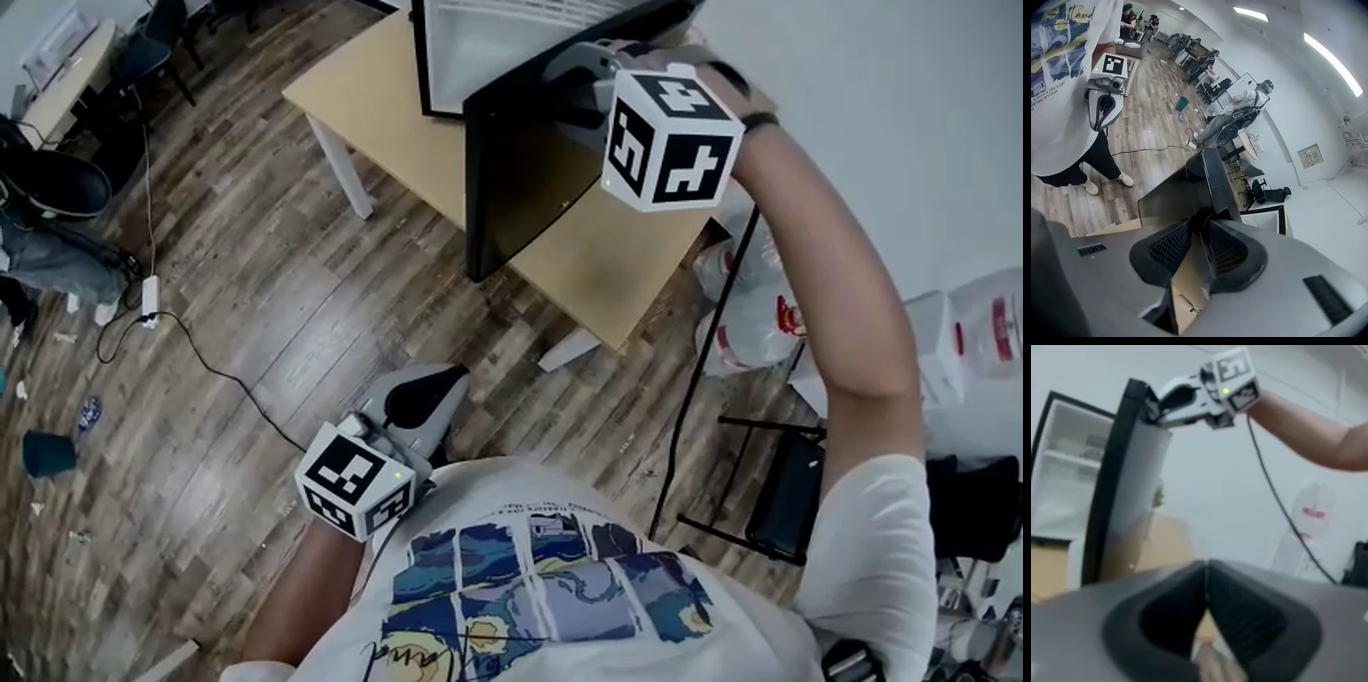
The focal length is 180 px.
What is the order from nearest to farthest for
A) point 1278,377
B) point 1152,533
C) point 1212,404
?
point 1212,404 → point 1152,533 → point 1278,377

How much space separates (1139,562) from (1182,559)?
209 mm

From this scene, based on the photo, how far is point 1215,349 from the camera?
109.5cm

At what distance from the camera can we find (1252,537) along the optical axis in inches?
59.17

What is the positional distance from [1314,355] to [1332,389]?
412 mm

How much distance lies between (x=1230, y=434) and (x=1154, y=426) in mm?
1133

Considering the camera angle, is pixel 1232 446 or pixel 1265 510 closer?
pixel 1232 446

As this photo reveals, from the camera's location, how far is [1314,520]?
130.9 centimetres

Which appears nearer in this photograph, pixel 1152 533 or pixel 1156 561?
pixel 1156 561

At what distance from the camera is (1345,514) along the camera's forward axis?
1.601m

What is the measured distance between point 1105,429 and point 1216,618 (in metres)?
0.734

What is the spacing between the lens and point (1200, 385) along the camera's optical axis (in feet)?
0.866

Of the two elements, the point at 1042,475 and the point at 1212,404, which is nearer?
the point at 1212,404

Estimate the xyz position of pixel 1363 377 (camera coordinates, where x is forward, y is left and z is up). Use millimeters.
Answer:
(1275, -1987, 1485)

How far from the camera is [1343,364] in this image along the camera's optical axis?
121.9 cm

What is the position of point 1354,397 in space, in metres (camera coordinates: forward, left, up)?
(1.325, -1.724, 1.180)

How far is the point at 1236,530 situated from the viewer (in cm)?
146.8

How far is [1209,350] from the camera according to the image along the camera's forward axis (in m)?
1.093

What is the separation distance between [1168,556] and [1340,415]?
6.633 feet

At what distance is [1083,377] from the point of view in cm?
102.8

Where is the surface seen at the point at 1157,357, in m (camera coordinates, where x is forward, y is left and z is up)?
(1.067, 0.350, 1.205)

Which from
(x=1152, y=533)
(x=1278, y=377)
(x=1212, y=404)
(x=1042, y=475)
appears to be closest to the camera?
(x=1212, y=404)

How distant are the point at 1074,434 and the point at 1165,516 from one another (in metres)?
0.885
